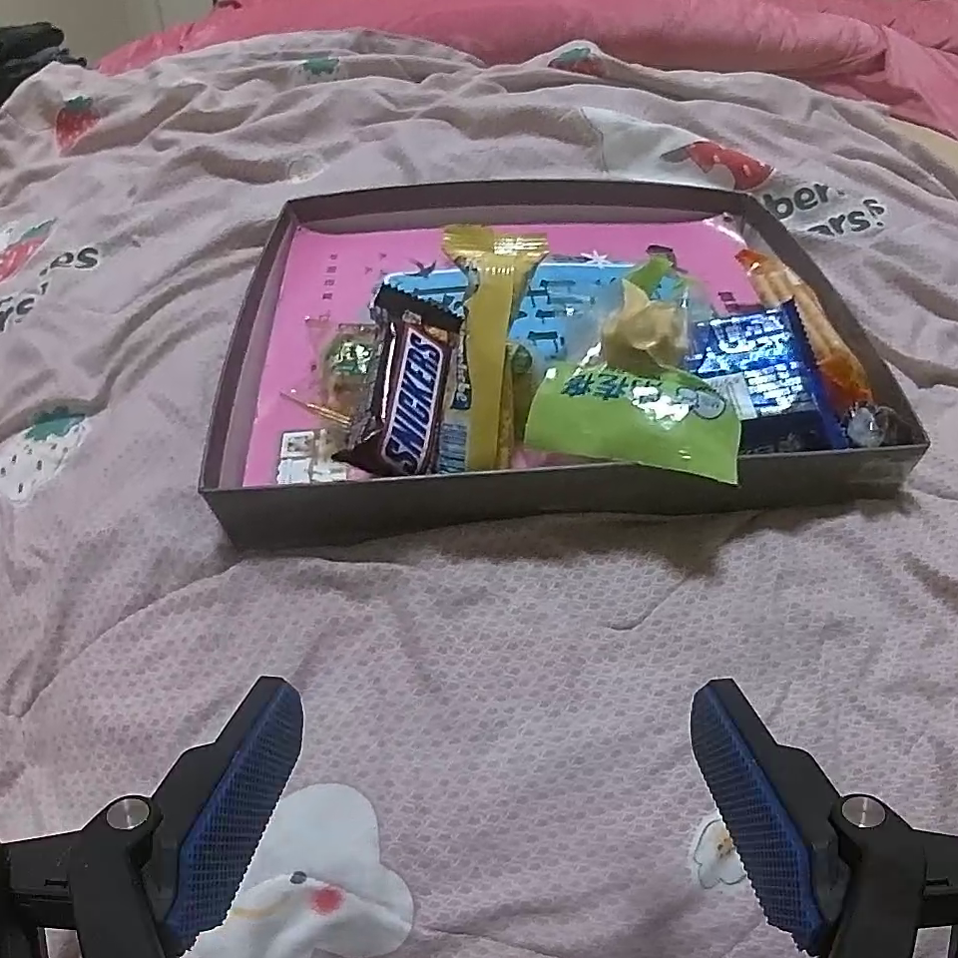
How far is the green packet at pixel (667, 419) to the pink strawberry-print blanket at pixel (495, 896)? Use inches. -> Estimated: 6.6 inches.
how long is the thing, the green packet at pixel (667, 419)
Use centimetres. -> That's around 7.6 centimetres.
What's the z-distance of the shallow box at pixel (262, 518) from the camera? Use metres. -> I'd estimate 0.213 metres.
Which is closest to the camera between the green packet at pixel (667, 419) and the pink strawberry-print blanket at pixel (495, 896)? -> Going with the pink strawberry-print blanket.
